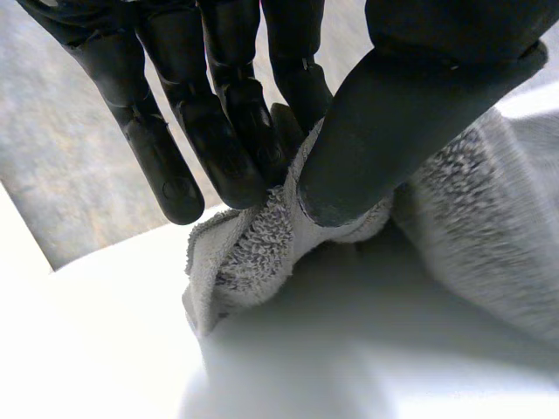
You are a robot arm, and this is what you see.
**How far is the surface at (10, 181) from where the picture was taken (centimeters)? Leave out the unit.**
53.6

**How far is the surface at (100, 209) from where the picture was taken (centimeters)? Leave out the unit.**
57.7

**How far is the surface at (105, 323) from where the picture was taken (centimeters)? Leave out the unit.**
31.9

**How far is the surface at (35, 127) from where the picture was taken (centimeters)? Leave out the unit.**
52.7

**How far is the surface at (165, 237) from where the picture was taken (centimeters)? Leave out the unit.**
52.1

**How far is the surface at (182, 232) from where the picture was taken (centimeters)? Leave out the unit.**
51.6

